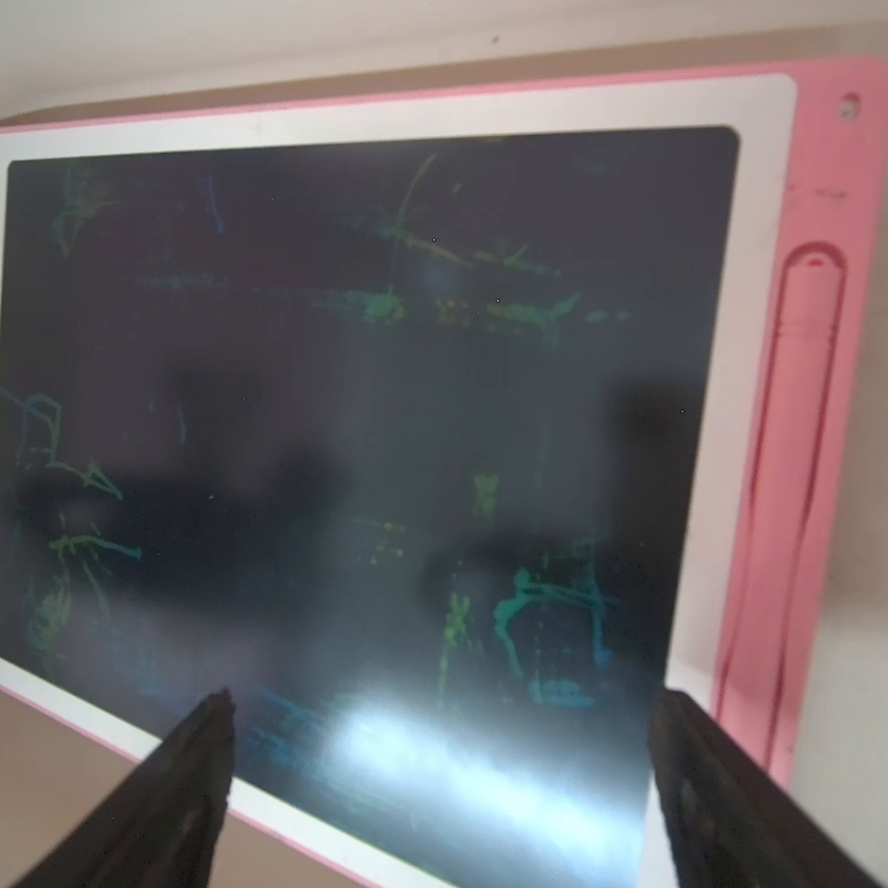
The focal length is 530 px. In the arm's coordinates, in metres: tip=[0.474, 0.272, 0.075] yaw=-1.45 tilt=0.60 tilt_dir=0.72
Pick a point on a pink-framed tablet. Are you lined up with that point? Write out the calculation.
Pink-framed tablet: at (403, 377)
Going straight down, the gripper lands at: (486, 661)
Error right in the image ≈ -0.022 m
Error up in the image ≈ 0.062 m
Image right, in the arm's axes = (cos(yaw), sin(yaw)) = (cos(-1.45), sin(-1.45)) = (0.121, -0.993)
Image up, in the arm's axes = (-sin(yaw), cos(yaw)) = (0.993, 0.121)
Move = error right * image right + error up * image up = -0.022 * (0.121, -0.993) + 0.062 * (0.993, 0.121) = (0.059, 0.029) m
New position = tip + move = (0.474, 0.272) + (0.059, 0.029) = (0.533, 0.301) m
Length of the move = sqrt(0.059^2 + 0.029^2) = 0.066 m
Lined up (within 0.02 m)? 0.066 >= 0.02, so no
